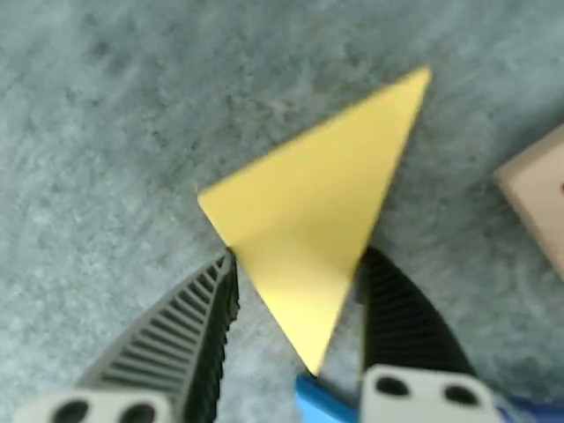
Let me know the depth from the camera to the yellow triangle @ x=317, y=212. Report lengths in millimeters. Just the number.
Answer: 126
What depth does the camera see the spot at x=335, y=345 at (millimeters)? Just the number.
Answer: 153
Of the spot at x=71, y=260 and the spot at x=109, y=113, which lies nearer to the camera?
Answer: spot at x=109, y=113
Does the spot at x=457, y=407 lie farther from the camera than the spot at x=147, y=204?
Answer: no
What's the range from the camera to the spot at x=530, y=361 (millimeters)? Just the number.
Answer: 144
